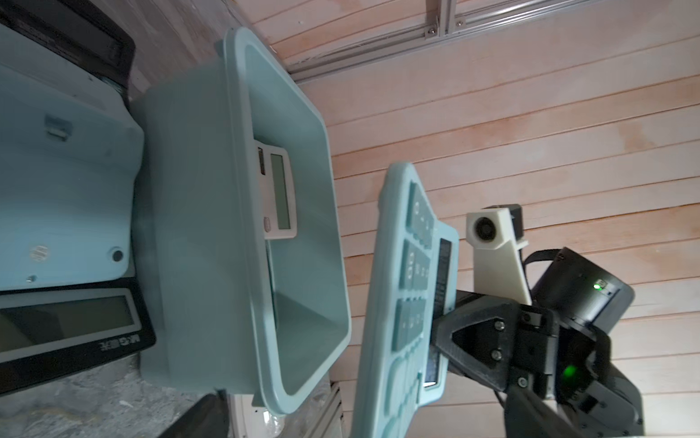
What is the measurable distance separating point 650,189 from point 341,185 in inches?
25.99

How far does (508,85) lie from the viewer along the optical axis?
658 millimetres

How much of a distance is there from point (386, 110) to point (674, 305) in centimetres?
71.5

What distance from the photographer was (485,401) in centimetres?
64.6

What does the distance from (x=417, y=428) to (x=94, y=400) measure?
2.164 feet

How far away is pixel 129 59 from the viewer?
0.911 feet

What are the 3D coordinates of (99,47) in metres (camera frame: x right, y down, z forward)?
(-0.197, -0.127, 0.256)

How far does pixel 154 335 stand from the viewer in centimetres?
24.8

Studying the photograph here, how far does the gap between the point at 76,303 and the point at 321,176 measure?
27.6 cm

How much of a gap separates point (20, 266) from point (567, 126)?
2.681ft

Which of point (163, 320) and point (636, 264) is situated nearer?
point (163, 320)

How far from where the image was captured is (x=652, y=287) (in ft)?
1.889

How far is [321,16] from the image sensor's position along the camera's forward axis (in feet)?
2.059

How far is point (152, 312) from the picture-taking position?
0.830ft

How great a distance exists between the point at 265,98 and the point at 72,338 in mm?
250

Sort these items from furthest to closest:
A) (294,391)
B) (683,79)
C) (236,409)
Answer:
(683,79) → (236,409) → (294,391)

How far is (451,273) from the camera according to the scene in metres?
0.211

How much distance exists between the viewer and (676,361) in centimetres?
55.8

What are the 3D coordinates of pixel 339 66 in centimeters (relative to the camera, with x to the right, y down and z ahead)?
(-2.2, -33.9, 73.7)

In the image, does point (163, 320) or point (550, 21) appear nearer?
point (163, 320)

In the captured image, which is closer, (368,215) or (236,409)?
(236,409)

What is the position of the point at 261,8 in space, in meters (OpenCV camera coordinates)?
(-0.163, -0.365, 0.585)

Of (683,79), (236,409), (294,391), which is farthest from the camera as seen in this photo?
(683,79)
